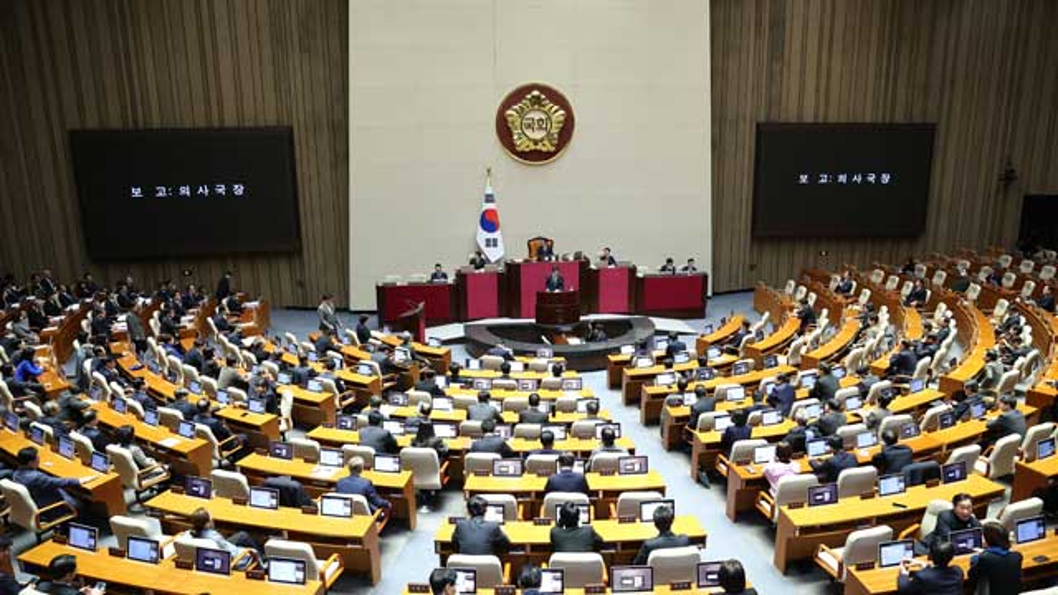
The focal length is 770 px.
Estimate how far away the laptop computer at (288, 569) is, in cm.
632.8
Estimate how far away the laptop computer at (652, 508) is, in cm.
744.1
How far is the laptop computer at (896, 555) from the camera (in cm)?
646.9
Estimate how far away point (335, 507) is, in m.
7.47
